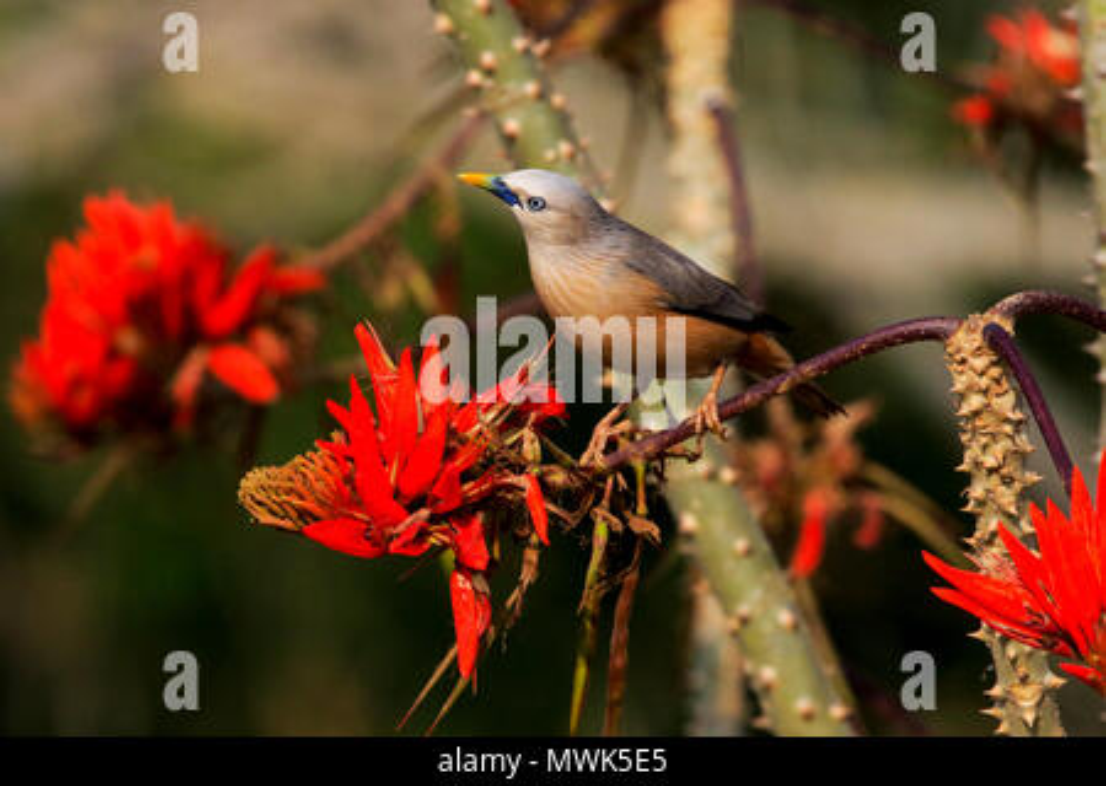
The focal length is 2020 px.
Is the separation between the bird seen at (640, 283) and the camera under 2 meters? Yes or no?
yes

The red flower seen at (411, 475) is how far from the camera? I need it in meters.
0.807 meters

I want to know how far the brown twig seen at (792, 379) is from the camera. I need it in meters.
0.790 meters

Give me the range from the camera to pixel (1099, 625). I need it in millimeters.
771 millimeters

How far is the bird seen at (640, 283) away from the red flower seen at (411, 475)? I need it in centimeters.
14.7 centimeters

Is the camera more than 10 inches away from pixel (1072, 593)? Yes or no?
yes

